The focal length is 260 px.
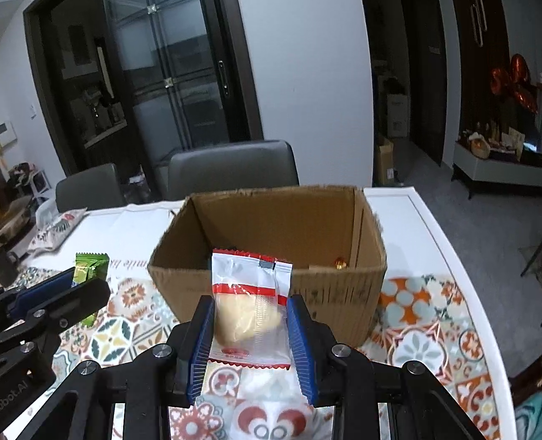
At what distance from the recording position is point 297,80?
3.714 ft

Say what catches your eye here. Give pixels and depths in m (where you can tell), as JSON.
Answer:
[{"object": "green wrapper", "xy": [90, 269], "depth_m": 0.122}, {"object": "small gold-wrapped sweet", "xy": [341, 264]}]

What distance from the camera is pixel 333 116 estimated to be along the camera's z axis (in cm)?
122.3

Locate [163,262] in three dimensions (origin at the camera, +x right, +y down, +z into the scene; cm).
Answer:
(-11.9, 4.6, 26.7)

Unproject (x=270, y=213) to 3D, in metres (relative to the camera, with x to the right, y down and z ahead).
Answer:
(-0.001, -0.008, 0.349)

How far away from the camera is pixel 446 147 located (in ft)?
6.840

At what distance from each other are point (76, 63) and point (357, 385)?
2.975 m

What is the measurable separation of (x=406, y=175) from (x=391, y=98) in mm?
1320

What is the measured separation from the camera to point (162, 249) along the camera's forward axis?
0.267 metres

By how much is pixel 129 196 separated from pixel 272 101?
1601mm

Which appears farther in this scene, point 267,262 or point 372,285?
point 372,285

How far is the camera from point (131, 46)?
1114 mm

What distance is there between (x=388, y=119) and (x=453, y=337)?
131.55 inches

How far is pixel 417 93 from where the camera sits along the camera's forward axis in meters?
2.526

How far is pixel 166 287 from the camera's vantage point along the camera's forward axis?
244mm

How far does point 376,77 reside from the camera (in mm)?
2914

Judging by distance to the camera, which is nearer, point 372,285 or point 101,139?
point 372,285

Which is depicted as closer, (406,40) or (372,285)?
(372,285)
